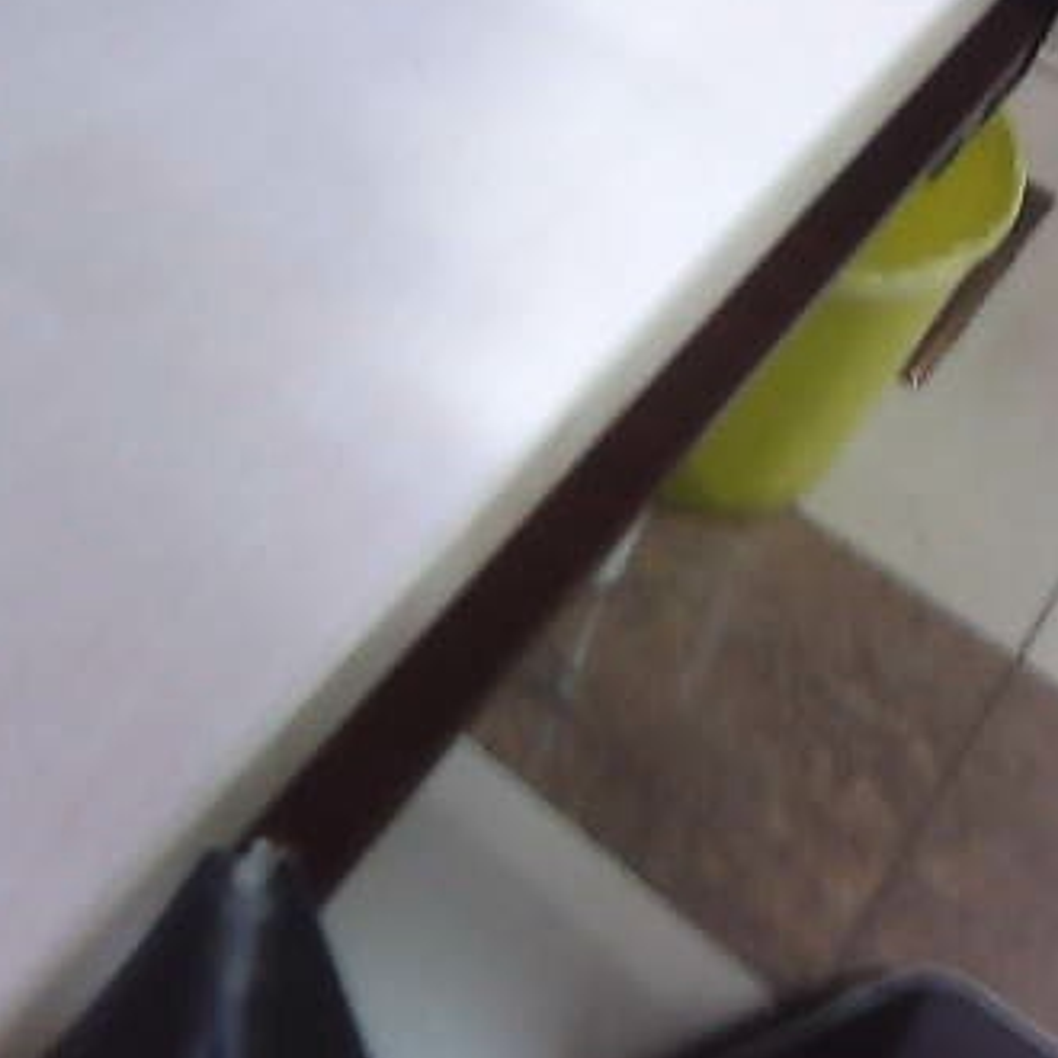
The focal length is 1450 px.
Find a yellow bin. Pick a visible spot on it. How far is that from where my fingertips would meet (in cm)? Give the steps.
Where the fingertips would meet: at (253, 901), depth ≈ 9.5 cm
Yellow bin: at (771, 444), depth ≈ 94.7 cm
Forward = object depth - fingertip depth = 94.7 - 9.5 = 85.2 cm
Right of the fingertips ≈ 25.3 cm
Down from the fingertips ≈ 4.4 cm
Distance = √(forward² + right² + down²) = √(85.2² + 25.3² + 4.4²) = 89.0 cm
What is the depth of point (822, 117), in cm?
23.8
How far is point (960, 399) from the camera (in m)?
1.09
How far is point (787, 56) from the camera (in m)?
0.25
